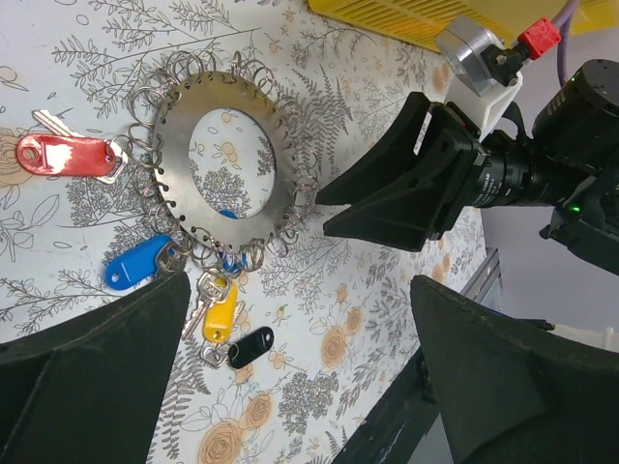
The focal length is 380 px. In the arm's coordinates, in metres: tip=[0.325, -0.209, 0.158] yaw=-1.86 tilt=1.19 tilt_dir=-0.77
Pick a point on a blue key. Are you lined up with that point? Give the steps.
Blue key: pixel (136, 263)
Where the gripper would land if lowered vertically: (137, 275)
Offset right in the picture ≈ -0.003 m
Offset up in the picture ≈ 0.007 m
Picture right, in the arm's axes = (cos(yaw), sin(yaw)) = (cos(-1.86), sin(-1.86)) = (-0.285, -0.958)
Picture up, in the arm's axes = (-sin(yaw), cos(yaw)) = (0.958, -0.285)
Move = offset right × picture right + offset up × picture up = -0.003 × (-0.285, -0.958) + 0.007 × (0.958, -0.285) = (0.008, 0.001) m
Goal = tip + move = (0.325, -0.209) + (0.008, 0.001) = (0.333, -0.208) m
Length of the move = √(0.008² + 0.001²) = 0.008 m
Lined up (within 0.02 m)? 0.008 < 0.02, so yes
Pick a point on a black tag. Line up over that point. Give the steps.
Black tag: pixel (244, 352)
Where the gripper would land if lowered vertically: (137, 275)
Offset right in the picture ≈ 0.087 m
Offset up in the picture ≈ -0.061 m
Picture right, in the arm's axes = (cos(yaw), sin(yaw)) = (cos(-1.86), sin(-1.86)) = (-0.285, -0.958)
Picture up, in the arm's axes = (-sin(yaw), cos(yaw)) = (0.958, -0.285)
Move = offset right × picture right + offset up × picture up = 0.087 × (-0.285, -0.958) + (-0.061) × (0.958, -0.285) = (-0.083, -0.066) m
Goal = tip + move = (0.325, -0.209) + (-0.083, -0.066) = (0.242, -0.275) m
Length of the move = √((-0.083)² + (-0.066)²) = 0.106 m
Already lined up (within 0.02 m)? 0.106 ≥ 0.02, so no
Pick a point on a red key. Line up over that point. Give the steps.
Red key: pixel (44, 154)
Where the gripper would land if lowered vertically: (137, 275)
Offset right in the picture ≈ -0.056 m
Offset up in the picture ≈ 0.066 m
Picture right, in the arm's axes = (cos(yaw), sin(yaw)) = (cos(-1.86), sin(-1.86)) = (-0.285, -0.958)
Picture up, in the arm's axes = (-sin(yaw), cos(yaw)) = (0.958, -0.285)
Move = offset right × picture right + offset up × picture up = -0.056 × (-0.285, -0.958) + 0.066 × (0.958, -0.285) = (0.079, 0.035) m
Goal = tip + move = (0.325, -0.209) + (0.079, 0.035) = (0.404, -0.174) m
Length of the move = √(0.079² + 0.035²) = 0.086 m
Already lined up (within 0.02 m)? 0.086 ≥ 0.02, so no
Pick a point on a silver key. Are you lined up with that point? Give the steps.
Silver key: pixel (44, 116)
Where the gripper would land if lowered vertically: (137, 275)
Offset right in the picture ≈ -0.057 m
Offset up in the picture ≈ 0.086 m
Picture right, in the arm's axes = (cos(yaw), sin(yaw)) = (cos(-1.86), sin(-1.86)) = (-0.285, -0.958)
Picture up, in the arm's axes = (-sin(yaw), cos(yaw)) = (0.958, -0.285)
Move = offset right × picture right + offset up × picture up = -0.057 × (-0.285, -0.958) + 0.086 × (0.958, -0.285) = (0.099, 0.030) m
Goal = tip + move = (0.325, -0.209) + (0.099, 0.030) = (0.424, -0.179) m
Length of the move = √(0.099² + 0.030²) = 0.103 m
Lined up (within 0.02 m)? 0.103 ≥ 0.02, so no
